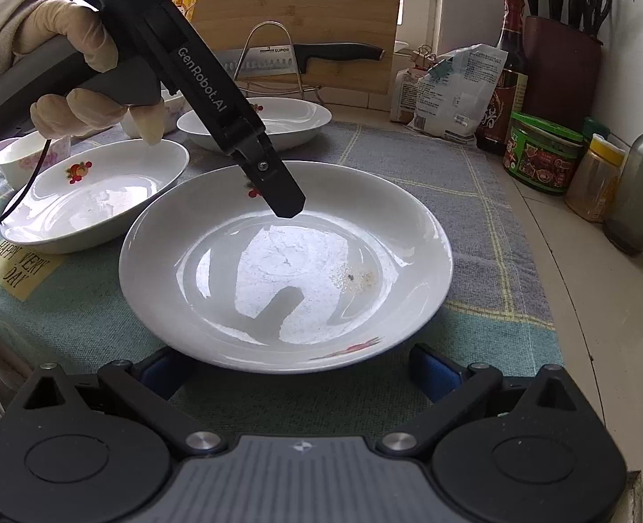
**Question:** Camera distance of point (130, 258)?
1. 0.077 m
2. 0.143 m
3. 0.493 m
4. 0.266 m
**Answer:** 2

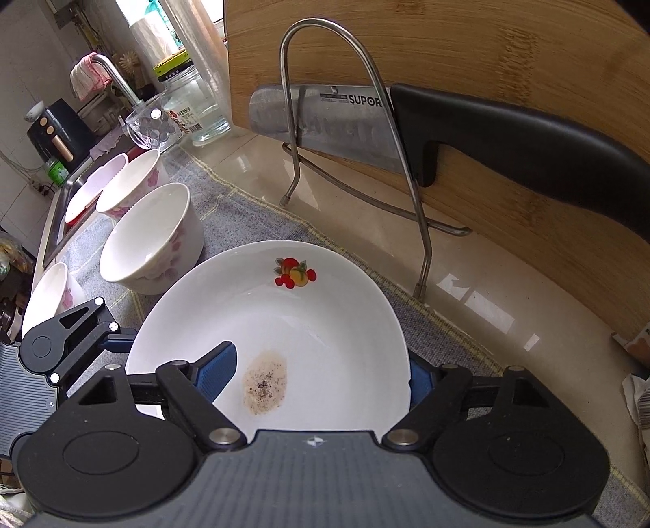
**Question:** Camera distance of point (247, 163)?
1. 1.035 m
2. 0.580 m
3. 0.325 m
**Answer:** 3

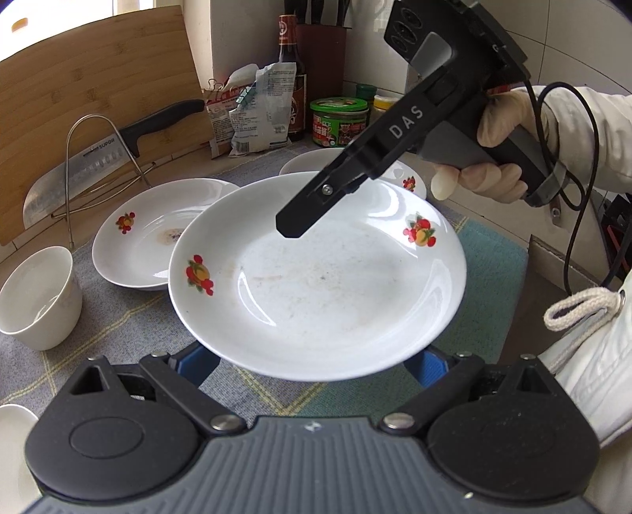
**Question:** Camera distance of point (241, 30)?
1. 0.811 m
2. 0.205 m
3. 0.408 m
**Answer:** 3

